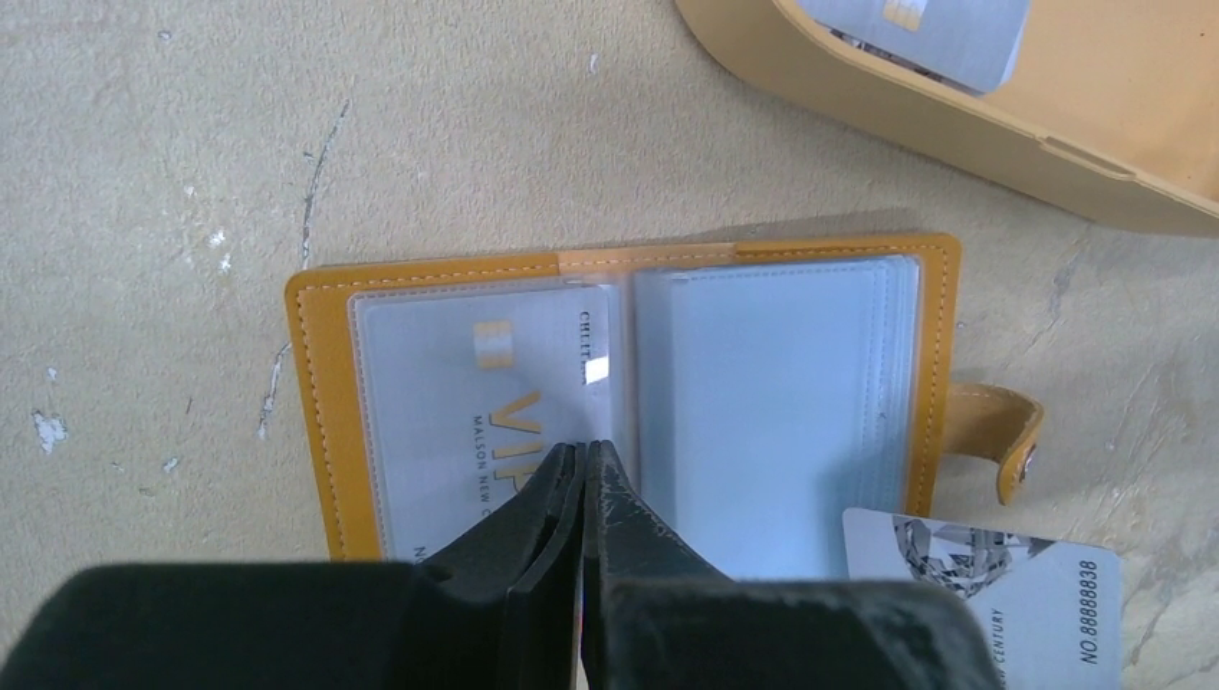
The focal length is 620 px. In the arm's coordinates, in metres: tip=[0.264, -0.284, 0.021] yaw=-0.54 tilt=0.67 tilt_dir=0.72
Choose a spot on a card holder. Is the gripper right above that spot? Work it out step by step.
Card holder: at (979, 420)
Where the gripper would land: (579, 442)
Gap right in the image ~ 0.113 m
Gap up in the image ~ 0.000 m
Image right, in the arm's axes = (cos(yaw), sin(yaw)) = (cos(-0.54), sin(-0.54)) = (0.858, -0.514)
Image up, in the arm's axes = (-sin(yaw), cos(yaw)) = (0.514, 0.858)
Move = gap right * image right + gap up * image up = 0.113 * (0.858, -0.514) + 0.000 * (0.514, 0.858) = (0.097, -0.058) m
Goal = tip + move = (0.264, -0.284) + (0.097, -0.058) = (0.361, -0.342) m
Distance to move = sqrt(0.097**2 + (-0.058)**2) = 0.113 m
Lined up (within 0.02 m)? 0.113 >= 0.02, so no
